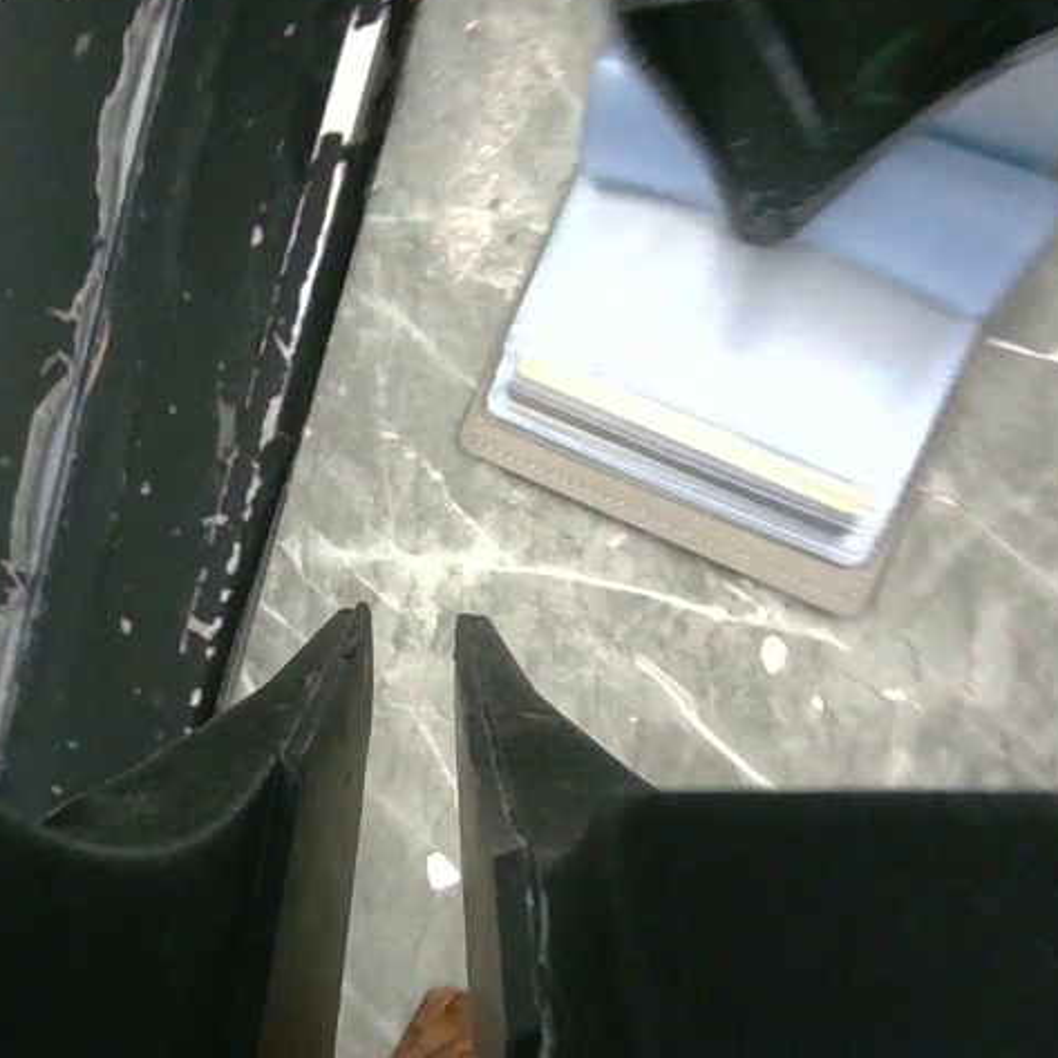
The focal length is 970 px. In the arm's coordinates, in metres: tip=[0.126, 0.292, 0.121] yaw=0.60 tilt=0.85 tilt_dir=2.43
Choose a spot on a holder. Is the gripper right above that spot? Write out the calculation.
Holder: pixel (754, 388)
Going straight down, the gripper lands at: (541, 568)
Gap right in the picture ≈ 0.052 m
Gap up in the picture ≈ 0.043 m
Picture right, in the arm's axes = (cos(yaw), sin(yaw)) = (cos(0.60), sin(0.60)) = (0.825, 0.565)
Picture up, in the arm's axes = (-sin(yaw), cos(yaw)) = (-0.565, 0.825)
Move = gap right × picture right + gap up × picture up = 0.052 × (0.825, 0.565) + 0.043 × (-0.565, 0.825) = (0.019, 0.065) m
New position = tip + move = (0.126, 0.292) + (0.019, 0.065) = (0.145, 0.357) m
Distance to move = √(0.019² + 0.065²) = 0.068 m
Lined up (within 0.02 m)? 0.068 ≥ 0.02, so no
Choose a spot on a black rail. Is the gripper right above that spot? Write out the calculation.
Black rail: pixel (128, 365)
Going straight down, the gripper lands at: (541, 568)
Gap right in the picture ≈ -0.120 m
Gap up in the picture ≈ 0.054 m
Picture right, in the arm's axes = (cos(yaw), sin(yaw)) = (cos(0.60), sin(0.60)) = (0.825, 0.565)
Picture up, in the arm's axes = (-sin(yaw), cos(yaw)) = (-0.565, 0.825)
Move = gap right × picture right + gap up × picture up = -0.120 × (0.825, 0.565) + 0.054 × (-0.565, 0.825) = (-0.130, -0.023) m
New position = tip + move = (0.126, 0.292) + (-0.130, -0.023) = (-0.004, 0.269) m
Distance to move = √((-0.130)² + (-0.023)²) = 0.132 m
Lined up (within 0.02 m)? 0.132 ≥ 0.02, so no
